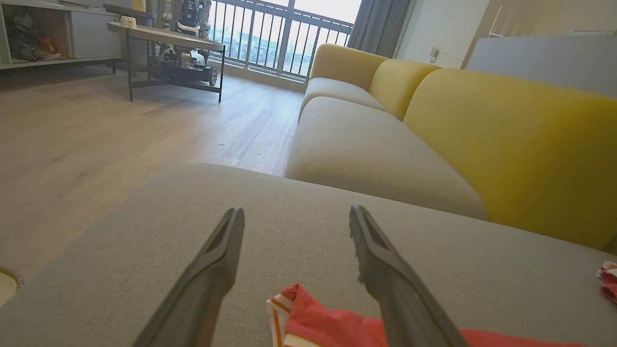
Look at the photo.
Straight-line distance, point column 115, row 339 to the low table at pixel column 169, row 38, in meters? ~1.924 m
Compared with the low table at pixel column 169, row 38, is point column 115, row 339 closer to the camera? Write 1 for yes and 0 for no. 1
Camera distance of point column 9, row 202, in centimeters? I'd say 74.8 cm.
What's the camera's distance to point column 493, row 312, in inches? The depth is 12.3 in.
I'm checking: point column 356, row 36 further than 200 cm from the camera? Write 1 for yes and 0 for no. 1
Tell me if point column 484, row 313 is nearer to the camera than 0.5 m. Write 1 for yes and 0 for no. 1
